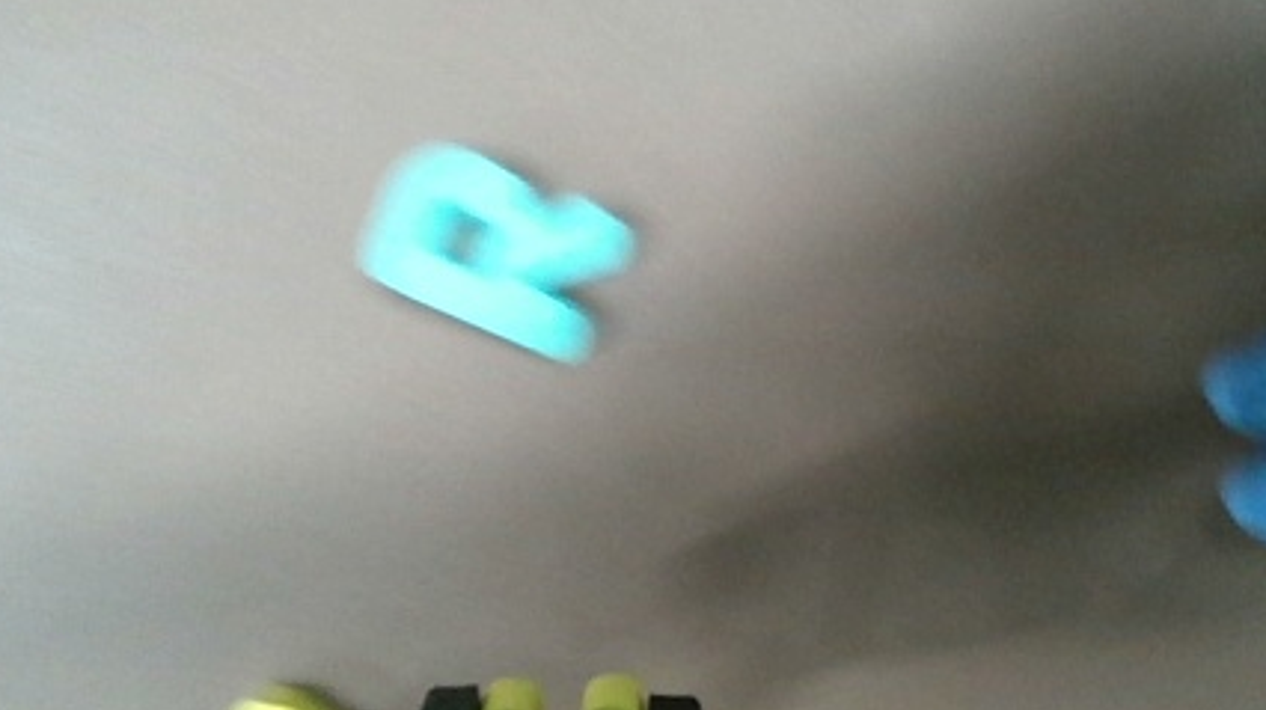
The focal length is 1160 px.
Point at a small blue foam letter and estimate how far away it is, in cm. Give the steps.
Location: (468, 242)
Edges: (378, 198), (580, 285)
Apparent size = sqrt((580 - 378)**2 + (285 - 198)**2) = 220 px
Real size ~ 3.6 cm
Distance from the camera = focal length * real size / apparent size = 1160 * 3.6 / 220 = 19.0 cm
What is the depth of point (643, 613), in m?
0.202
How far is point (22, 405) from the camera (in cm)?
19.7
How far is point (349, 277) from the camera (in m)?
0.193
